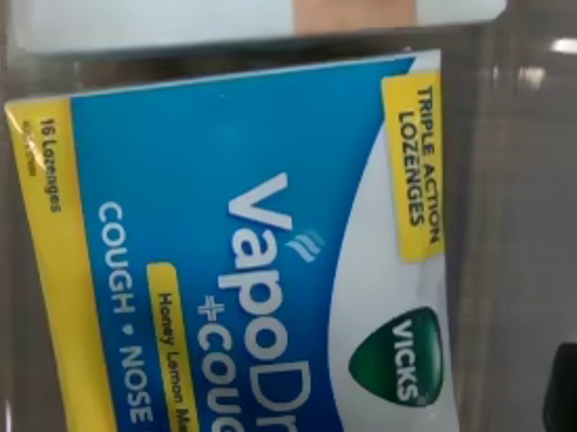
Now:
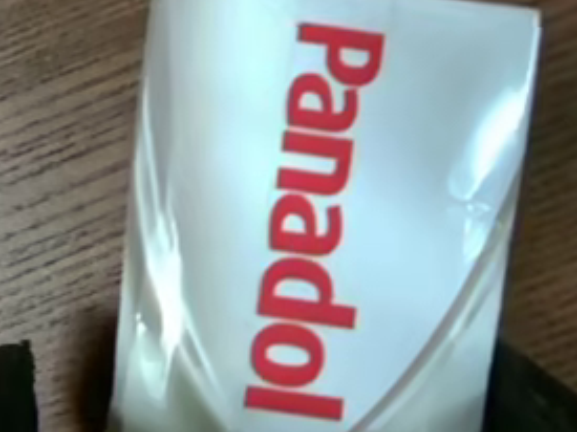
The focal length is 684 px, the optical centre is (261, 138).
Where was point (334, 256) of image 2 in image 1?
out of view
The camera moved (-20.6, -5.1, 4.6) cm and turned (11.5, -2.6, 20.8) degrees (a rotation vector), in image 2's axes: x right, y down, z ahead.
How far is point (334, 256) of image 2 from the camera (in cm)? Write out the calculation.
In image 1: out of view, so can't triangulate
Depth by eye: about 8.0 cm
